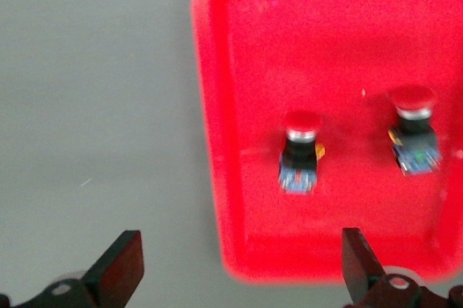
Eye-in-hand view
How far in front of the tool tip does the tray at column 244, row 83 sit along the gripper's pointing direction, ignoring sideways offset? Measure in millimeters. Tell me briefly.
Close to 166 mm.
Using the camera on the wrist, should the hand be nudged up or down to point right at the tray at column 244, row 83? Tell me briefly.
It's up.
